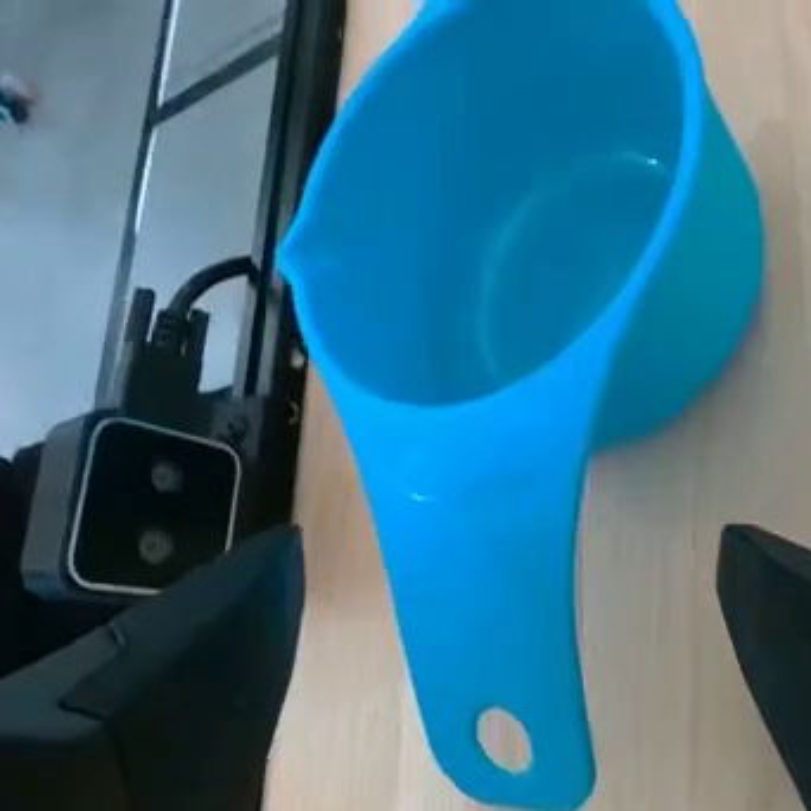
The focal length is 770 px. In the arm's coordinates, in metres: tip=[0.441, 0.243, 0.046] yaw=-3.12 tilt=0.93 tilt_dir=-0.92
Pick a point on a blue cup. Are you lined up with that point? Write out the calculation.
Blue cup: at (520, 247)
Where the gripper would land if lowered vertically: (539, 564)
Error right in the image ≈ -0.024 m
Error up in the image ≈ 0.082 m
Image right, in the arm's axes = (cos(yaw), sin(yaw)) = (cos(-3.12), sin(-3.12)) = (-1.000, -0.022)
Image up, in the arm's axes = (-sin(yaw), cos(yaw)) = (0.022, -1.000)
Move = error right * image right + error up * image up = -0.024 * (-1.000, -0.022) + 0.082 * (0.022, -1.000) = (0.026, -0.081) m
Goal = tip + move = (0.441, 0.243) + (0.026, -0.081) = (0.467, 0.162) m
Length of the move = sqrt(0.026^2 + (-0.081)^2) = 0.085 m
Lined up (within 0.02 m)? 0.085 >= 0.02, so no
